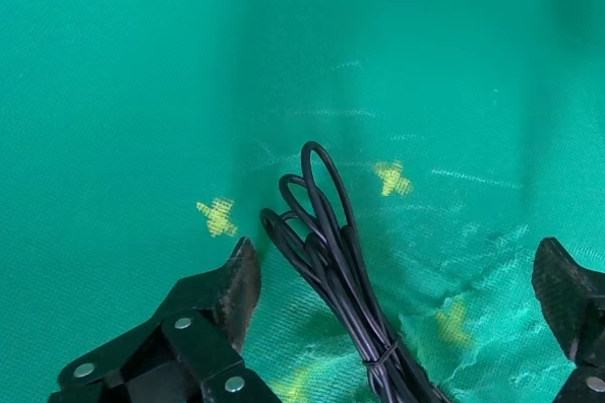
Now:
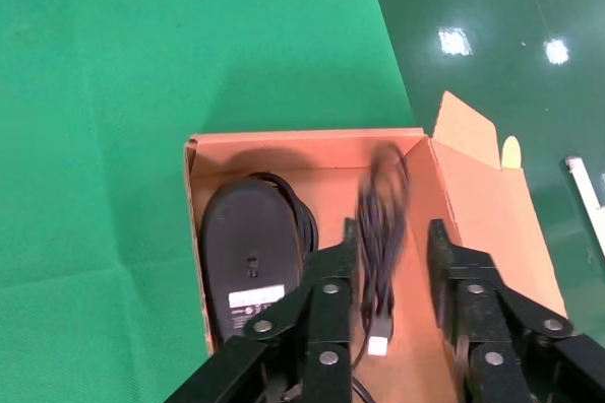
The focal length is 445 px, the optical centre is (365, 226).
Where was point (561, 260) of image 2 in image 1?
out of view
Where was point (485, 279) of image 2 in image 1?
on the gripper
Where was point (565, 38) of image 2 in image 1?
out of view
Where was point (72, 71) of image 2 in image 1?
out of view
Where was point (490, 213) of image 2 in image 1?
out of view
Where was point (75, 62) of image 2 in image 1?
out of view
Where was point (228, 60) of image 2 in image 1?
out of view
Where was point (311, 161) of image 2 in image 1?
out of view
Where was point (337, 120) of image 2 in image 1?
out of view
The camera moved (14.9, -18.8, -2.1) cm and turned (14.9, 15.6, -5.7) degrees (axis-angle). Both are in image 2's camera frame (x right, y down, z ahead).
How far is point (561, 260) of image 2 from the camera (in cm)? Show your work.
Same point in image 1: out of view, so can't triangulate
Estimated depth: about 146.2 cm
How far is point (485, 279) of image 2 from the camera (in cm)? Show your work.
Same point in image 1: it moves with the camera, so can't triangulate
Estimated depth: about 11.2 cm
